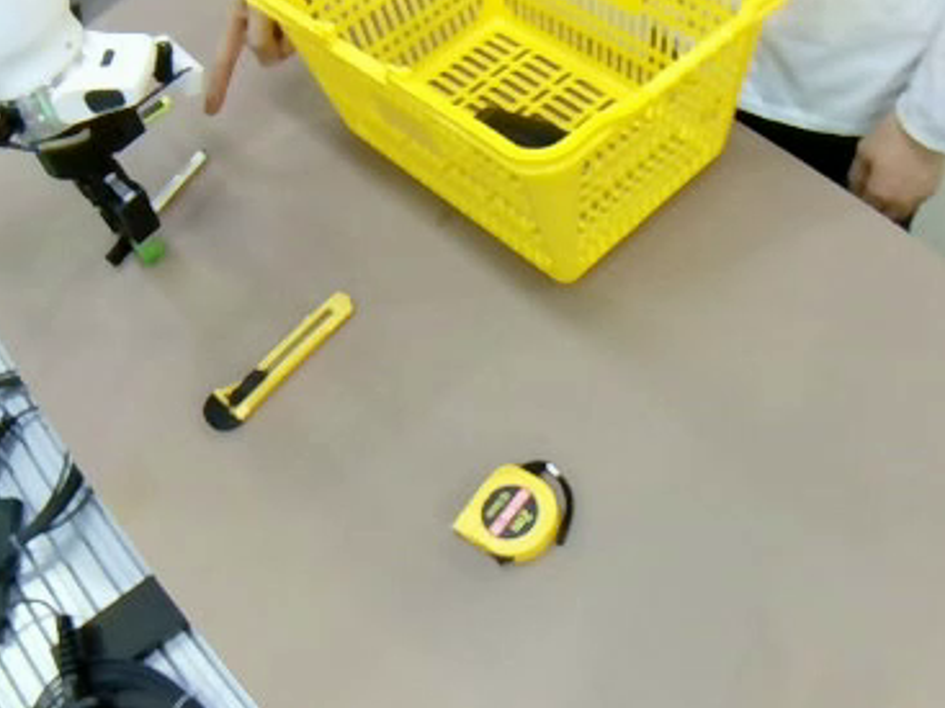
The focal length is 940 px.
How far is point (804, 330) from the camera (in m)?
0.674
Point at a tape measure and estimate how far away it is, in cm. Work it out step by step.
Location: (521, 513)
Edges: (490, 553), (558, 468)
Size in pixels = √((558 - 490)² + (553 - 468)²) = 109 px
Physical size ≈ 7.4 cm
Depth = focal length × physical size / size in pixels = 940 × 7.4 / 109 = 63.8 cm
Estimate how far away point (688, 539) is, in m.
0.619
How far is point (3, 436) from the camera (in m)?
0.858
